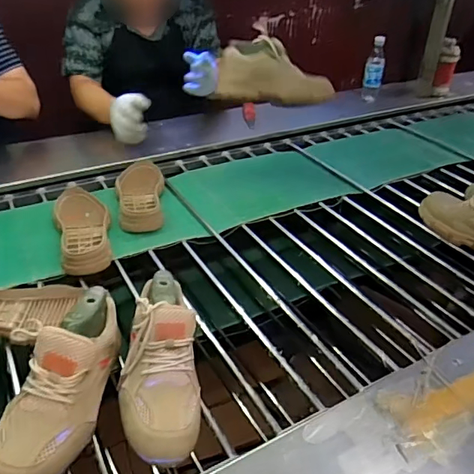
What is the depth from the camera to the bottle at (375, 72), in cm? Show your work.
Edge pixels: (380, 34), (367, 101)
Real size across the line of sight ≈ 23.2 cm
Size in the image = √((380 − 367)² + (101 − 34)²) = 68 px
Focal length ≈ 480 px
Distance = focal length × real size / size in the image = 480 × 23.2 / 68 = 163.8 cm
